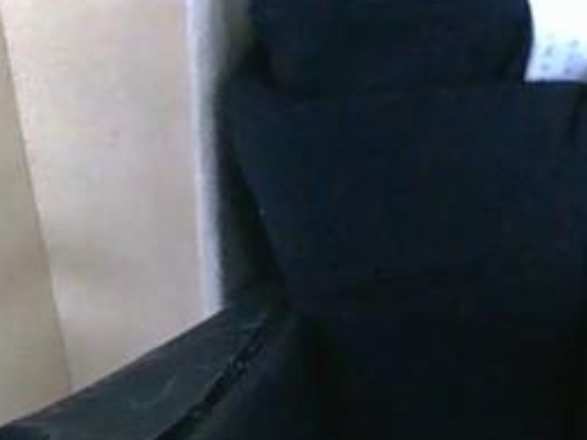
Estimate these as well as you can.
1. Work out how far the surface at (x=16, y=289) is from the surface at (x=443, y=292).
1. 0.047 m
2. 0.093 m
2
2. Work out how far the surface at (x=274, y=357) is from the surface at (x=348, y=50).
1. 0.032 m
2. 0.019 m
1
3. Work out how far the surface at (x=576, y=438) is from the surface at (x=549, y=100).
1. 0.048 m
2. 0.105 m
1
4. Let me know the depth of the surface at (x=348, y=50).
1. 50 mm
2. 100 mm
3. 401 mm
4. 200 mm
2
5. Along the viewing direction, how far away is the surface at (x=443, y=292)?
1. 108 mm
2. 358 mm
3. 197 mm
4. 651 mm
1
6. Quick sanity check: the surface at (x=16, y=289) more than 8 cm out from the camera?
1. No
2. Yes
2
